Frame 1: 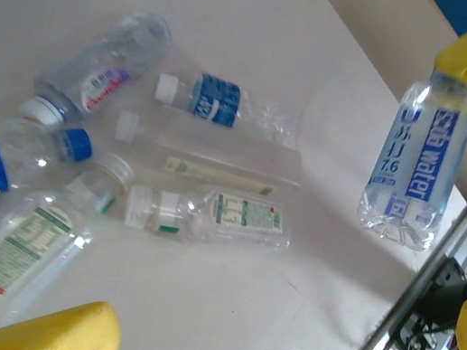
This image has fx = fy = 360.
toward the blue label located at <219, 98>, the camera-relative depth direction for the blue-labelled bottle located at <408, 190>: farther
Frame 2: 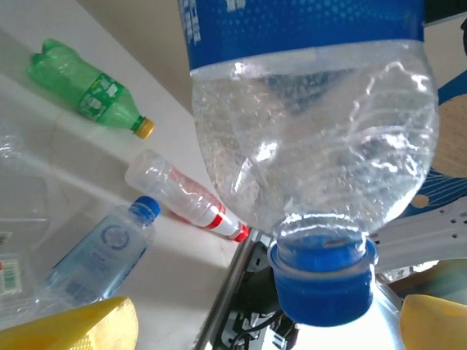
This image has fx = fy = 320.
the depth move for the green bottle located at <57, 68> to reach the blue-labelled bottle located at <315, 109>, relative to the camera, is closer
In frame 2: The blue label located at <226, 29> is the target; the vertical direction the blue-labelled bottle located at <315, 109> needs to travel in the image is up.
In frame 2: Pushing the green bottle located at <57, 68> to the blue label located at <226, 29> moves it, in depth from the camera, closer
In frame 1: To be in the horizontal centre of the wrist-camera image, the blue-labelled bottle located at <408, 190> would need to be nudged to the left.
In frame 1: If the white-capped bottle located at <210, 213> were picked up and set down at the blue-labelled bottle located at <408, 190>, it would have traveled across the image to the right.
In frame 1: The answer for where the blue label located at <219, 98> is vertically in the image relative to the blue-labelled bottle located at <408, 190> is up.
